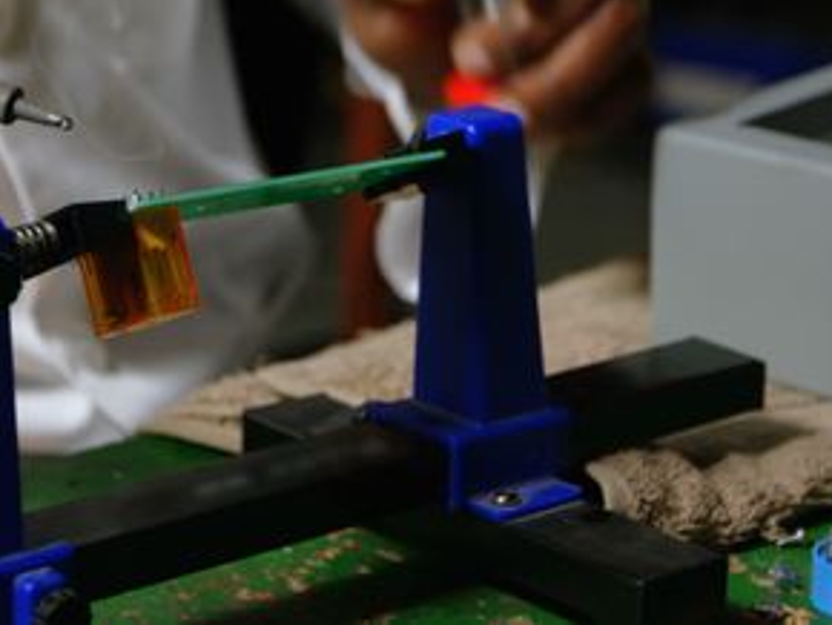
> Assess if the spot at (x=142, y=84) is at a larger distance from the camera than the spot at (x=626, y=414).
yes
> Depth estimate for the blue pcb holder stand at (x=483, y=328), please. Round it.
87cm
> From the camera, how far is the spot at (x=558, y=422)? Round it.
89cm
> What's the spatial distance between the spot at (x=730, y=465) and the spot at (x=626, y=414)? Round it.
3cm
> Estimate the distance that separates the spot at (x=558, y=422) and the blue pcb holder stand at (x=483, y=328). Round it.
3cm
